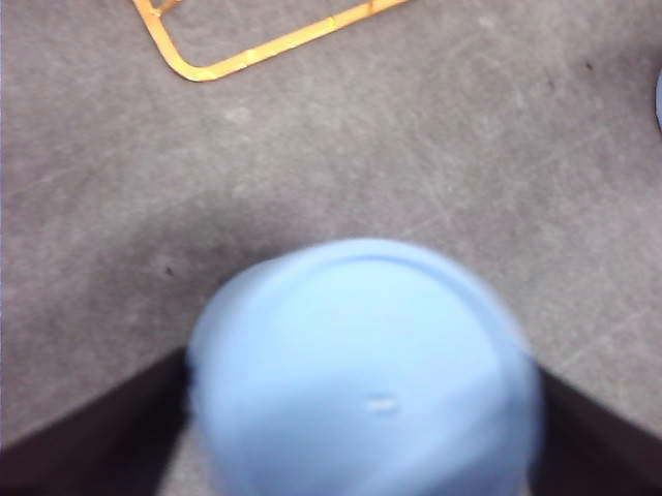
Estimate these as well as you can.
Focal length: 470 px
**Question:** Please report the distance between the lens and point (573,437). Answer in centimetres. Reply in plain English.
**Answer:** The z-distance from the camera to point (573,437) is 8.9 centimetres.

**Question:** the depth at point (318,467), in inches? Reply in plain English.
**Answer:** Relative to the camera, point (318,467) sits at a depth of 3.0 inches.

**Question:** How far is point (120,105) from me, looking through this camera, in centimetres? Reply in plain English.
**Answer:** Point (120,105) lies at roughly 18.6 centimetres from the camera.

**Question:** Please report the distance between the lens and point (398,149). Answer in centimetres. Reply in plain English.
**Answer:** Point (398,149) lies at roughly 20.5 centimetres from the camera.

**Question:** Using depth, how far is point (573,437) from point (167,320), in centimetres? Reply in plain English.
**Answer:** Point (167,320) lies at a distance from point (573,437) of about 13.9 centimetres.

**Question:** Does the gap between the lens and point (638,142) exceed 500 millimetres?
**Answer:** no

